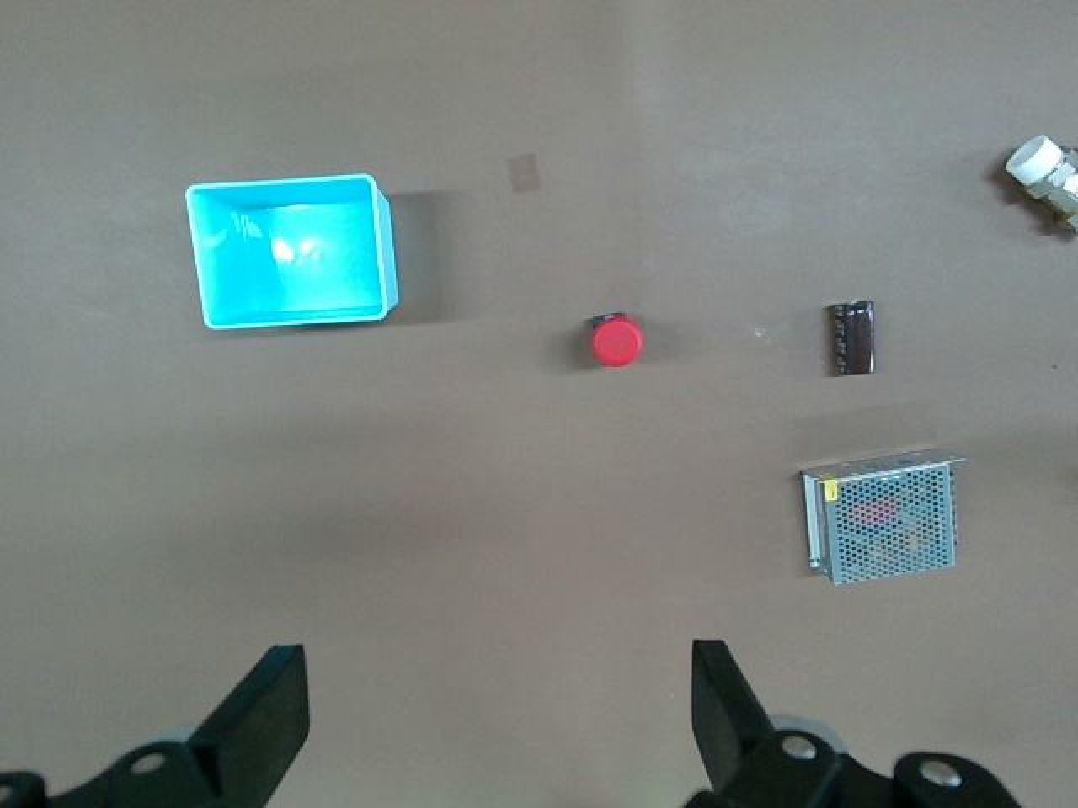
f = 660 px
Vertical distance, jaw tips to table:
42.8 cm
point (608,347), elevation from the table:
7.5 cm
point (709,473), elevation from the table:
0.0 cm
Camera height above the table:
57.8 cm
